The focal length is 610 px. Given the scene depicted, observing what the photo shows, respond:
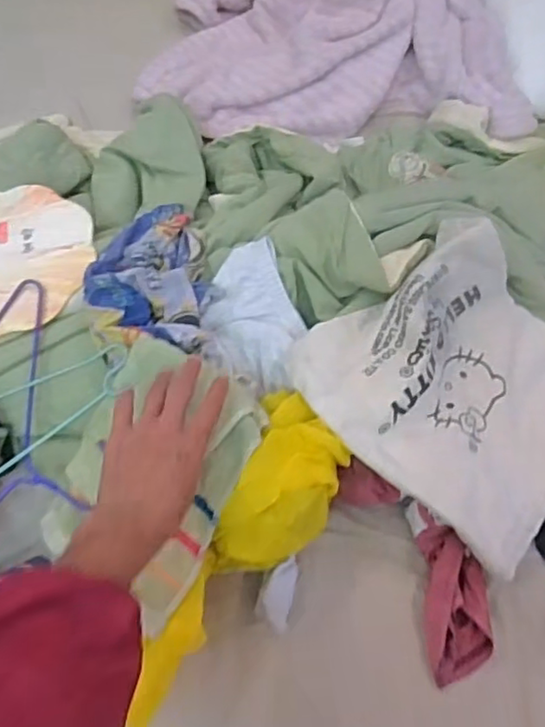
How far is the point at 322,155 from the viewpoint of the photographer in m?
0.89

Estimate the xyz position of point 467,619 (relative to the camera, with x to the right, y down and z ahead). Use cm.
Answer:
(18.5, 24.0, 59.6)

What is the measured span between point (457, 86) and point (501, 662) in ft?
2.81

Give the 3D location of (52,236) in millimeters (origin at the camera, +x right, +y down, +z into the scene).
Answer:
(-268, -155, 737)

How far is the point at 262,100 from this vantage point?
103.4cm

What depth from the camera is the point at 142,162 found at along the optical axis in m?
0.87

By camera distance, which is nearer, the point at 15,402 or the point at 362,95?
the point at 15,402

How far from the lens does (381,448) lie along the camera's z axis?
60.4cm

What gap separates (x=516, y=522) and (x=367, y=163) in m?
0.57

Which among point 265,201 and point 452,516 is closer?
point 452,516

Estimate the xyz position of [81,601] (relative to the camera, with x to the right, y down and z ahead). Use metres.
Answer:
(-0.104, 0.128, 0.344)

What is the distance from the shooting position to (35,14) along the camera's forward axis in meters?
1.26

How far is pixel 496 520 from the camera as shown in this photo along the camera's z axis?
60.0 centimetres

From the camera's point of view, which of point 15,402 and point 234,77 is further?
point 234,77

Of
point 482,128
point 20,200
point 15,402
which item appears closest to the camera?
point 15,402

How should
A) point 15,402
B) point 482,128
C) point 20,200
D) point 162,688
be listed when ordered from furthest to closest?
point 482,128 → point 20,200 → point 15,402 → point 162,688

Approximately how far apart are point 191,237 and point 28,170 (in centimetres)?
27.5

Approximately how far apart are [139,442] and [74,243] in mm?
352

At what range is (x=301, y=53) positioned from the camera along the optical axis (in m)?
1.05

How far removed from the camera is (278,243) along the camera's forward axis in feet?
2.39

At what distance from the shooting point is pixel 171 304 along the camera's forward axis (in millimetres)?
662

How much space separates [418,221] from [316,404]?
291mm

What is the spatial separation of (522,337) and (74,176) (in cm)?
65.8
